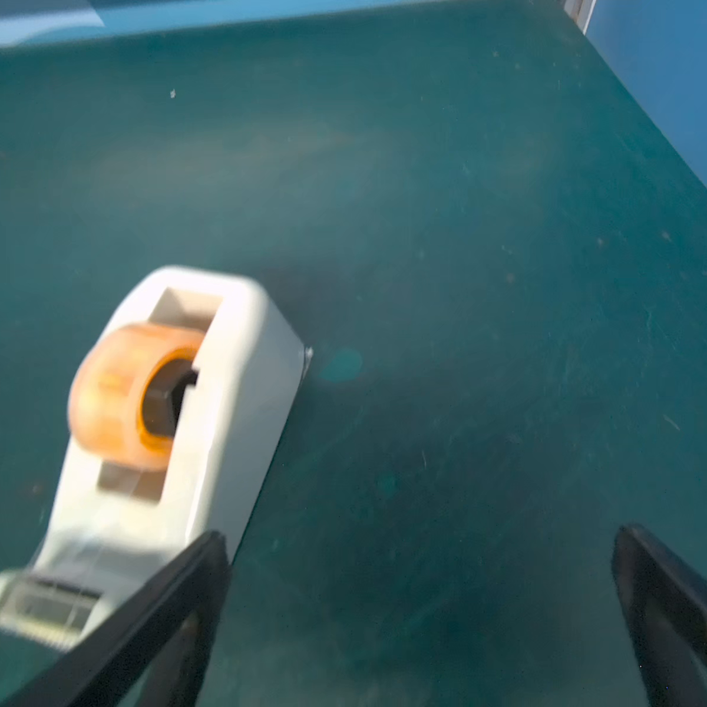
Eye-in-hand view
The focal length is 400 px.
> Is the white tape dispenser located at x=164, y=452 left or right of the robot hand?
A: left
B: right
A
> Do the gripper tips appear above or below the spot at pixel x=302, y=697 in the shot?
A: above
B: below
A
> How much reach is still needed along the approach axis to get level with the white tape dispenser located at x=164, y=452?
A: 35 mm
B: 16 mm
A
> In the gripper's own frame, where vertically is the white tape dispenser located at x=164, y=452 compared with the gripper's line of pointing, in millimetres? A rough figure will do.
3 mm up
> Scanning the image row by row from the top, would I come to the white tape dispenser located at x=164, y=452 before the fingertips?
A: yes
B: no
A
